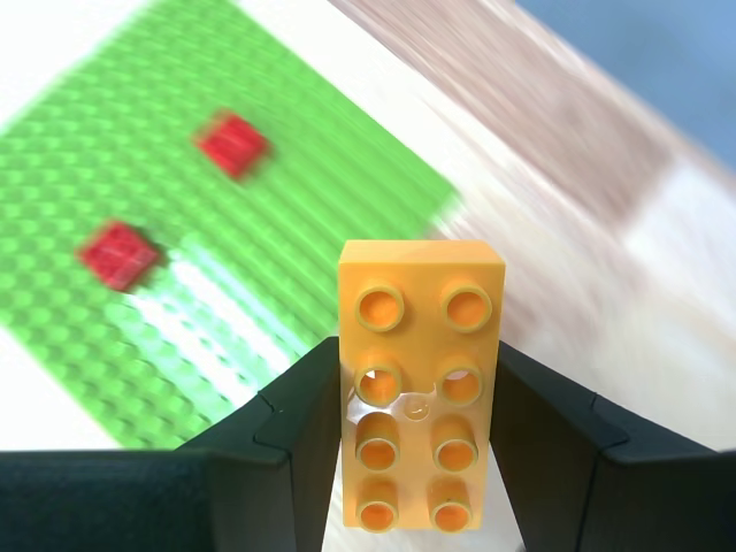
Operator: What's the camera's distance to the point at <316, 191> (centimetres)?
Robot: It's about 29.8 cm away.
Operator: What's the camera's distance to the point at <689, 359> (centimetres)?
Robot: It's about 29.0 cm away.
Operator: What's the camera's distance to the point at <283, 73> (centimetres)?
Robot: It's about 31.2 cm away.
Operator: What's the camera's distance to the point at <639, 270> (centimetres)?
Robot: It's about 29.9 cm away.
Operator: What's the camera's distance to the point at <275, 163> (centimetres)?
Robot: It's about 29.9 cm away.
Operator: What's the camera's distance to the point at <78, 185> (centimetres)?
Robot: It's about 29.3 cm away.
